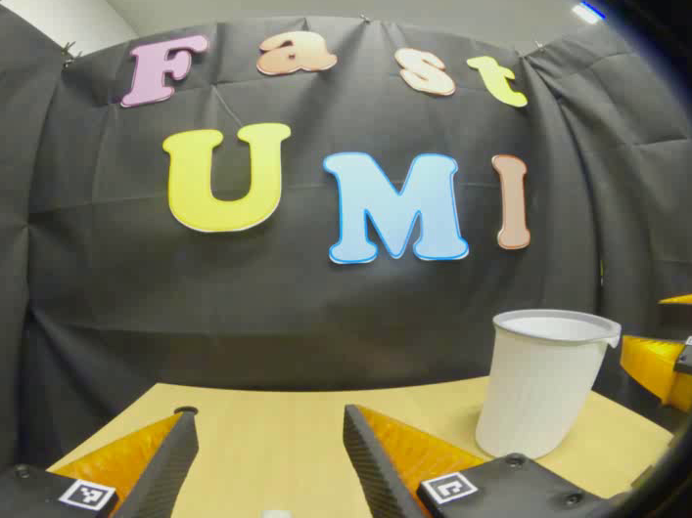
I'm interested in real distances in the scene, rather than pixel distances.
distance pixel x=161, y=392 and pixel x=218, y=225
~52.0cm
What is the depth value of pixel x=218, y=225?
~73.6cm
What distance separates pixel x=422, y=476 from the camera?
~8.3cm
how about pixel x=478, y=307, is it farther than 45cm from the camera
Yes
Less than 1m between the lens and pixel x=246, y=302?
Yes
